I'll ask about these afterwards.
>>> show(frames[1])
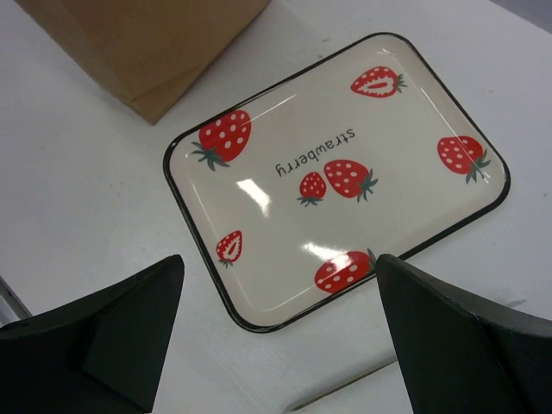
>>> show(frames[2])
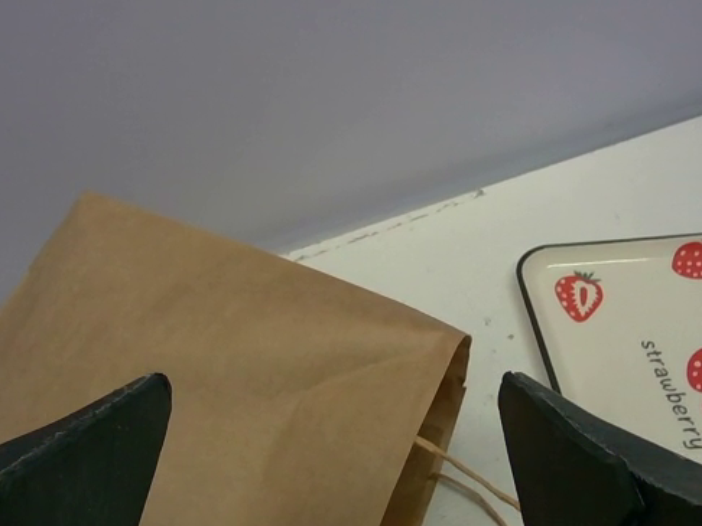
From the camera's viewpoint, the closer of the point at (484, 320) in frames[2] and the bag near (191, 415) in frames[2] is the bag near (191, 415) in frames[2].
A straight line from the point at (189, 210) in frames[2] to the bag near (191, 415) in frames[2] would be 314 mm long.
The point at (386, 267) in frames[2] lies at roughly 603 mm from the camera.
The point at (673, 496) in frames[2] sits 68 mm from the camera.
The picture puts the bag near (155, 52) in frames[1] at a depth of 361 mm.
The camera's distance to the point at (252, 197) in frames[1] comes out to 412 mm.
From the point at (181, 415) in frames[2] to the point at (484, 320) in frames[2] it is 316 mm.
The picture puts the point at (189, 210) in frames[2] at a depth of 587 mm.
